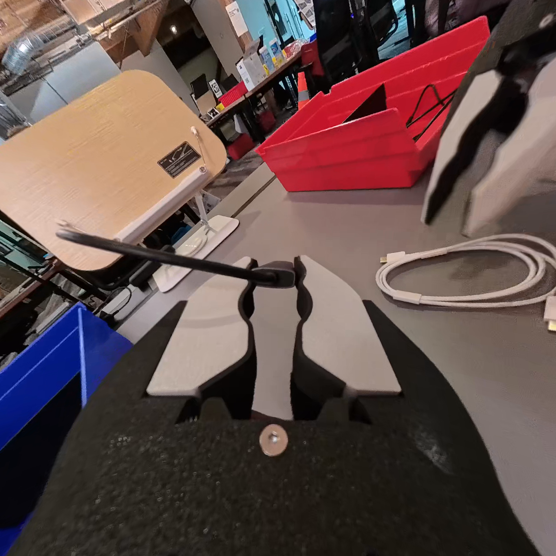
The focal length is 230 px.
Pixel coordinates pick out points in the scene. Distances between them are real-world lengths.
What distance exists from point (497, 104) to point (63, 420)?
47.6cm

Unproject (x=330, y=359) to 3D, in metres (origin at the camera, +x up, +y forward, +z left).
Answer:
(-0.025, 0.071, -0.016)

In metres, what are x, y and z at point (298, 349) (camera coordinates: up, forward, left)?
(-0.023, 0.073, -0.006)

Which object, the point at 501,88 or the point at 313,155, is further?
the point at 313,155

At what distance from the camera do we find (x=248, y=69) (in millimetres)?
2242

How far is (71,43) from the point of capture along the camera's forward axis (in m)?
3.954

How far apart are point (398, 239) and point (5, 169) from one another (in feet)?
1.879

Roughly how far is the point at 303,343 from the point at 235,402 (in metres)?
0.183

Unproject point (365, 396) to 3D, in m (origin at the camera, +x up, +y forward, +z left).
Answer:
(-0.031, 0.062, -0.023)

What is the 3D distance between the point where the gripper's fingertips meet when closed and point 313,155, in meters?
0.290

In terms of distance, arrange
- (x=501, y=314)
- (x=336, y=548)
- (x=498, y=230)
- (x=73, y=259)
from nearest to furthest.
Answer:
(x=336, y=548)
(x=501, y=314)
(x=498, y=230)
(x=73, y=259)

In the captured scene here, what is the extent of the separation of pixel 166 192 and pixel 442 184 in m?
0.413

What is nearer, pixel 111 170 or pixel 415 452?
pixel 415 452

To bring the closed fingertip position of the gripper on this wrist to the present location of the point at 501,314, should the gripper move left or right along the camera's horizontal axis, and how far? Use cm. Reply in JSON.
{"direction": "right", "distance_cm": 16.1}

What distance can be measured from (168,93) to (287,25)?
675.0cm

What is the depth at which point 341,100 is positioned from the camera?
47.3 cm

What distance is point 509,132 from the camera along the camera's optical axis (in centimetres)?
15.9

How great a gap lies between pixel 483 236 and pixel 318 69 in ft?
9.989

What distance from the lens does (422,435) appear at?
2.10 inches

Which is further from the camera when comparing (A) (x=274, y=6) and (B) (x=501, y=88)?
(A) (x=274, y=6)

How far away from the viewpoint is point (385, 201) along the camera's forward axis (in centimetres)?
31.6

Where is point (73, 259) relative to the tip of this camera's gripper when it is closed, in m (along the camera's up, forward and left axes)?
(0.019, 0.224, 0.321)

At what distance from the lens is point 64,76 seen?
4.459 metres

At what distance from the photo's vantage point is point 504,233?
0.670 feet

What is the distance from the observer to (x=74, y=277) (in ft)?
7.235

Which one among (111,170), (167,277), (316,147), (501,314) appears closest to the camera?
(501,314)

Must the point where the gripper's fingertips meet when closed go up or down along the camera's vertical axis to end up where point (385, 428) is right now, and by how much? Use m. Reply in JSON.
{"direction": "down", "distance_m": 0.045}
